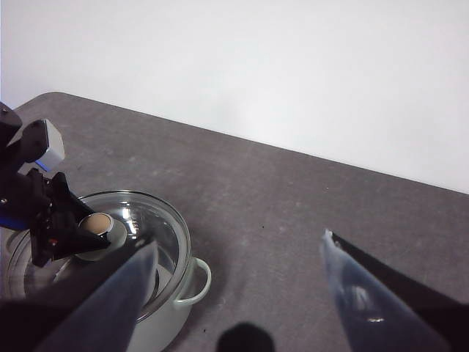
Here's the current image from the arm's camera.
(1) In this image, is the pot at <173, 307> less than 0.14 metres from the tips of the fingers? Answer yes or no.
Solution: no
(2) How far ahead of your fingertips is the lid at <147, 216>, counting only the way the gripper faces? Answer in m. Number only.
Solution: 0.357
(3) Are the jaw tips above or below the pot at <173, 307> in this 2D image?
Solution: above
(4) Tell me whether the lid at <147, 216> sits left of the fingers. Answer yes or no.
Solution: yes
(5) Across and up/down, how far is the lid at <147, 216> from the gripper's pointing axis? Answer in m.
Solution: 0.148 to the left, 0.183 down
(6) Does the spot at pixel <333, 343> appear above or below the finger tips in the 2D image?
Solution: below
